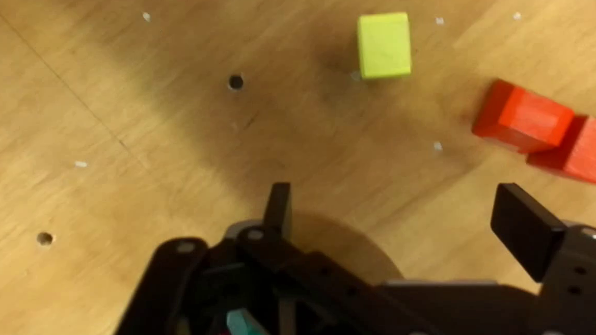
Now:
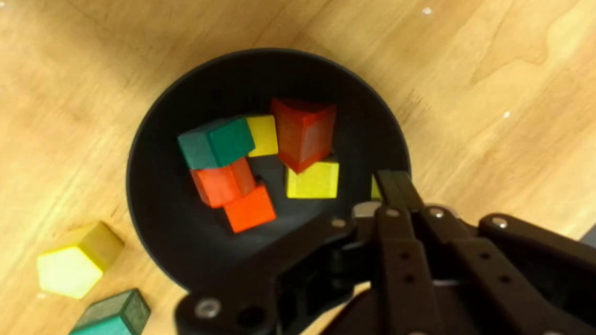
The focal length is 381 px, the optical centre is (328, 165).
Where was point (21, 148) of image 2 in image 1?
[57, 300]
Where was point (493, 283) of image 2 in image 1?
on the gripper
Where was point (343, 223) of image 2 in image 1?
on the gripper
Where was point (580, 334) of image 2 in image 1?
on the gripper
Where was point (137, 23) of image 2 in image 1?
[208, 200]
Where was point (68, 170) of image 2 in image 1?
[97, 329]
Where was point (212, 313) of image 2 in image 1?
on the gripper
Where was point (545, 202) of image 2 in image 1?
out of view
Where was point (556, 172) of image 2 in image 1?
out of view
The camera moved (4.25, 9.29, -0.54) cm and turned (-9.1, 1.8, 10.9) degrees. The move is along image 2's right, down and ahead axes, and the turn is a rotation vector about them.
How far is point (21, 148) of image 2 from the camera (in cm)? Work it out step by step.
Match in image 1: (57, 300)
Lens distortion: small
Without the rotation = (57, 300) rotated by (9.1, -1.8, -10.9) degrees = (78, 285)
Parallax in y = 285 - 148 = 137 px
Pixels from centre = 285 - 165 = 120 px
Depth = (focal length * move down - pixels from centre * move ahead) / parallax = (381 * 9.29 - 120 * (-0.54)) / 137 = (3539.49 - (-64.8)) / 137 = 3604.29 / 137 = 26.3 cm
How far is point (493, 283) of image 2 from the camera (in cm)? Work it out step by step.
Match in image 1: it moves with the camera, so can't triangulate
Depth ≈ 8.6 cm
